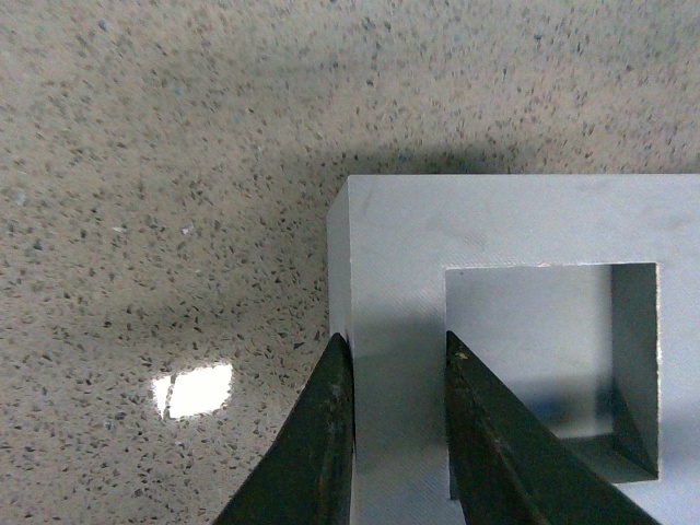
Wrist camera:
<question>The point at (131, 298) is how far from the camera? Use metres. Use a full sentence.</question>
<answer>The z-distance from the camera to the point at (131, 298) is 0.16 m.</answer>
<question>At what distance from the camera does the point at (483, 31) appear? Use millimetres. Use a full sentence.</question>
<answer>Seen from the camera, the point at (483, 31) lies at a depth of 192 mm.</answer>
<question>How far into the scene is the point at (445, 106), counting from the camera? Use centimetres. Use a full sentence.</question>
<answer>From the viewpoint of this photo, the point at (445, 106) is 19 cm away.</answer>
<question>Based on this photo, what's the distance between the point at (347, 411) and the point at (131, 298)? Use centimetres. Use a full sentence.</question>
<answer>A string stretched from the point at (347, 411) to the point at (131, 298) would measure 12 cm.</answer>
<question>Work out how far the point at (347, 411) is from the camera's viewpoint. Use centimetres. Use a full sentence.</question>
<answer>Relative to the camera, the point at (347, 411) sits at a depth of 8 cm.</answer>
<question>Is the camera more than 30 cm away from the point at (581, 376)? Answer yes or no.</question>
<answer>No.</answer>
